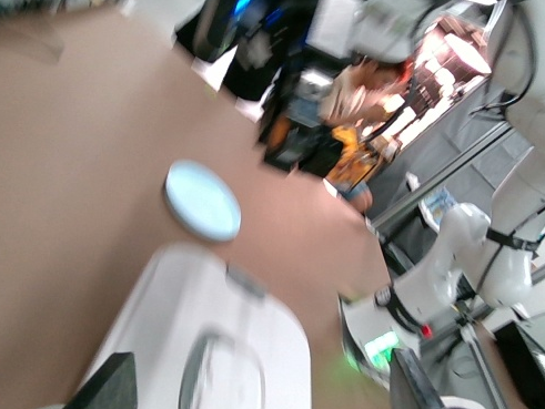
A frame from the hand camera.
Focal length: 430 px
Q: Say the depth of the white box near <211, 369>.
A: 58cm
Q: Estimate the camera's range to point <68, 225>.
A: 64cm
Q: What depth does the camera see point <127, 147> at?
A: 87cm
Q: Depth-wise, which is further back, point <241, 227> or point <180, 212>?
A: Point <241, 227>
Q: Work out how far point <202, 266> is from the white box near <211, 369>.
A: 19cm
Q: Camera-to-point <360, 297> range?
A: 120cm
